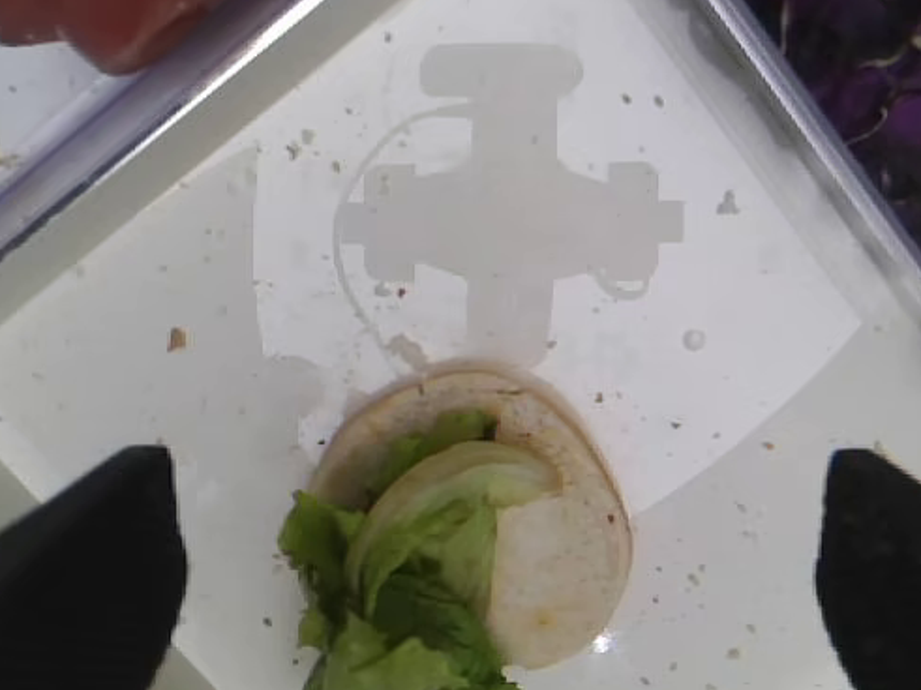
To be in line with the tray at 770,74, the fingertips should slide 5.6 cm to the right.
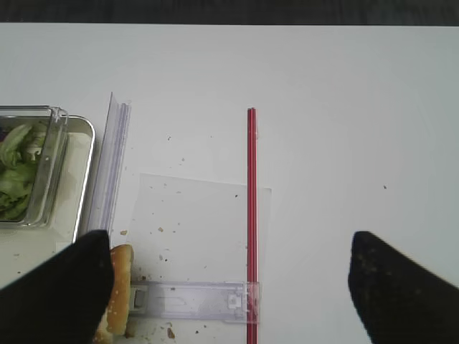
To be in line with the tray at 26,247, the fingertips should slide 22.3 cm to the left.
